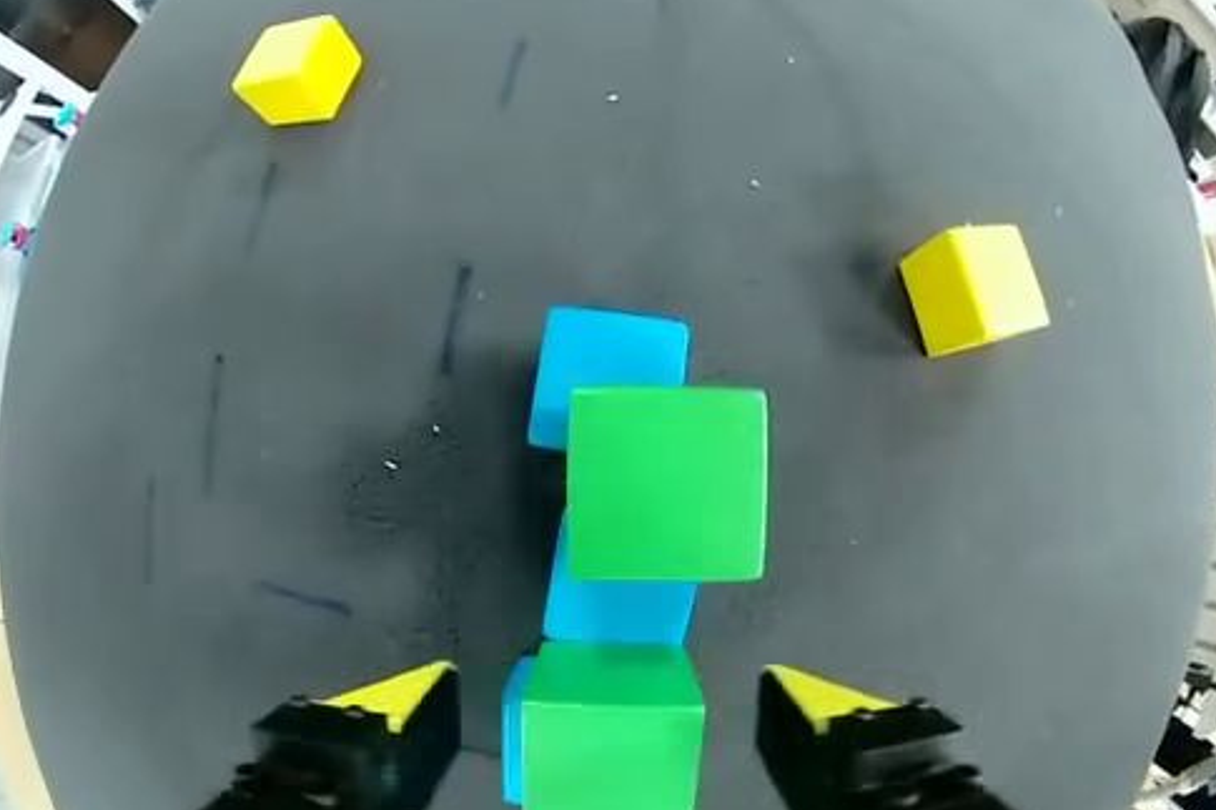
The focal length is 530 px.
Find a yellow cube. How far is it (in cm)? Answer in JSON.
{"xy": [969, 277], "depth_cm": 10.4}
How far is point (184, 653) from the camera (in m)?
0.140
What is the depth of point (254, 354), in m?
0.137
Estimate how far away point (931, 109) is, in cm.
13.2
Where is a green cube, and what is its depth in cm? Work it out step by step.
Position in the image: (668, 462)
Opposite edges: (570, 485), (765, 485)
Size in pixels = 765 - 570 = 195 px
Actual size: about 2.9 cm
Distance from the camera = focal length * actual size / size in pixels = 530 * 2.9 / 195 = 7.9 cm
